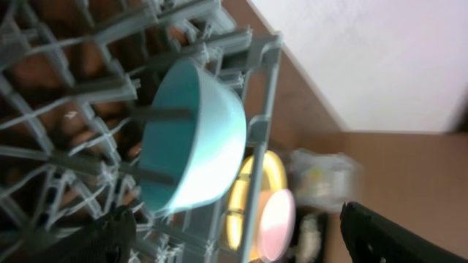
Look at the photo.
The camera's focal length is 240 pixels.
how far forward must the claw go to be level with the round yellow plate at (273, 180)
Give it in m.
About 0.320 meters along the axis.
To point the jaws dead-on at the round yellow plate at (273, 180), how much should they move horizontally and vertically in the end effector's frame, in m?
The gripper should go 0.078 meters right and 0.229 meters down.
